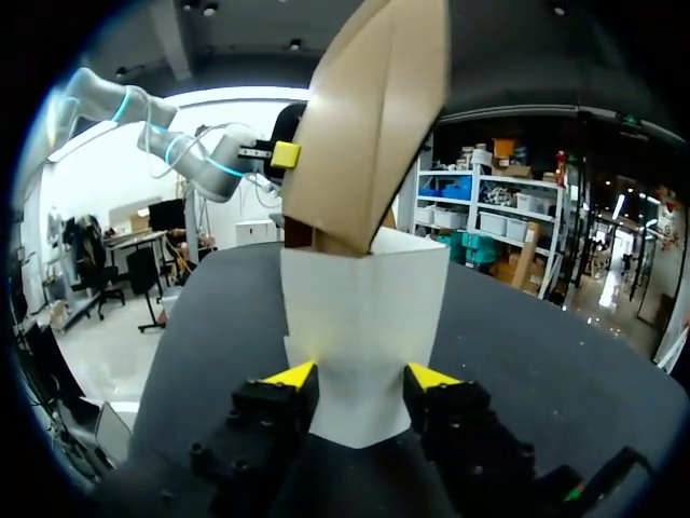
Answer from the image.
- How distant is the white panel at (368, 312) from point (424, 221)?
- Just about 3.50 meters.
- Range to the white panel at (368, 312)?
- 0.08 meters or so.
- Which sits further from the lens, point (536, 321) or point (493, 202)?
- Point (493, 202) sits farther back.
